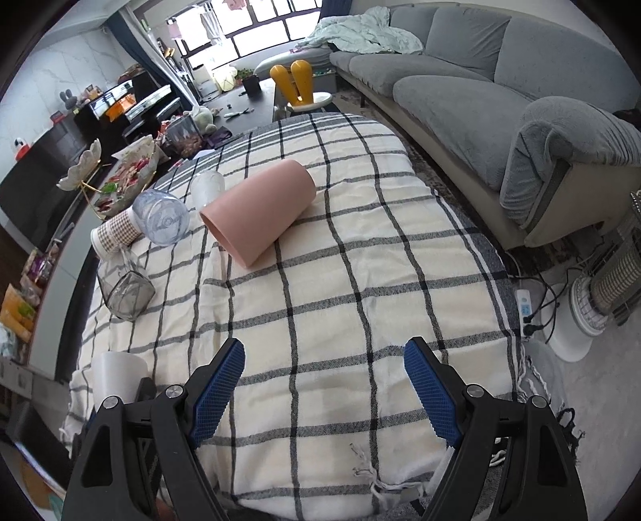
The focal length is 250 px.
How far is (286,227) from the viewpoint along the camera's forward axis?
0.23 m

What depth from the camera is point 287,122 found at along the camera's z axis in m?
0.41

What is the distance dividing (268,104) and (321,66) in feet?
4.76

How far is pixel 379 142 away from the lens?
311 mm

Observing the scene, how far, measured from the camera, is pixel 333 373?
17.2 cm

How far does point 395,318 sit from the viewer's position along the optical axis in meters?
0.18

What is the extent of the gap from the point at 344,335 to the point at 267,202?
132 mm

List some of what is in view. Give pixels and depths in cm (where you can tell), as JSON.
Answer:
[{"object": "pink cup", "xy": [259, 211], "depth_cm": 20.5}, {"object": "grey sofa", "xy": [501, 92]}, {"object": "heater", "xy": [601, 297]}]

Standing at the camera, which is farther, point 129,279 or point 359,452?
point 129,279

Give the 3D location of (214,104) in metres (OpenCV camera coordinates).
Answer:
(-0.643, -1.004, 1.084)

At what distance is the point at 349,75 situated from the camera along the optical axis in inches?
51.89

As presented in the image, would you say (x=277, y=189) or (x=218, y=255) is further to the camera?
(x=218, y=255)

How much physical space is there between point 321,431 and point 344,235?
17.3 cm

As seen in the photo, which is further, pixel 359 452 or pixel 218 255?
pixel 218 255

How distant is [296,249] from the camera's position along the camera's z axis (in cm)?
24.1

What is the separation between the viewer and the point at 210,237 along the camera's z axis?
28.3cm

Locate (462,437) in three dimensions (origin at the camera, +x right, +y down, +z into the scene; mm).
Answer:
(42, 48, 54)

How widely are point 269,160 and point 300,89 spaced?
1006mm
